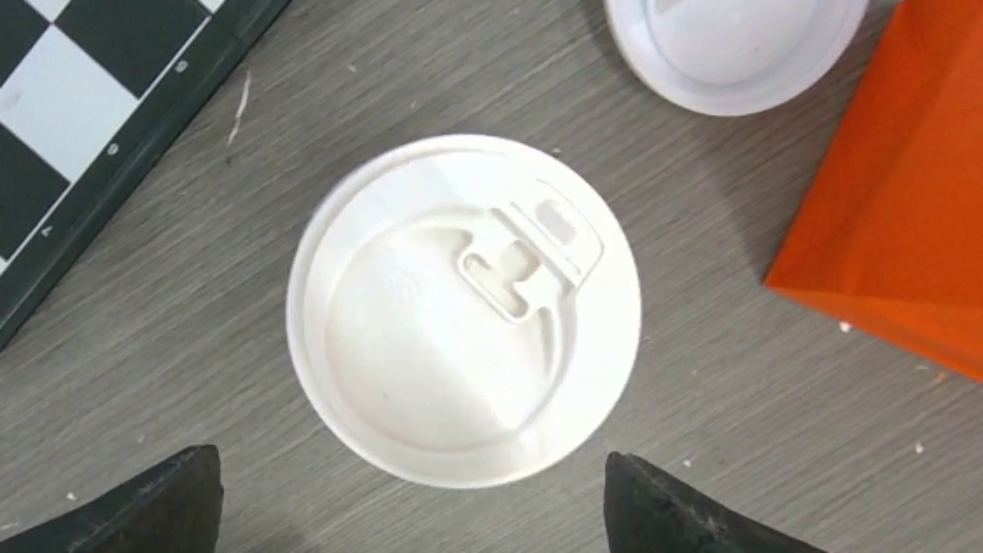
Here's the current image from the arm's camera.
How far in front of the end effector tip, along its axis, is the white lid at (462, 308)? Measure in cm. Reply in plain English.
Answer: Approximately 4.9 centimetres.
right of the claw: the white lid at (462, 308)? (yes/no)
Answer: Yes.
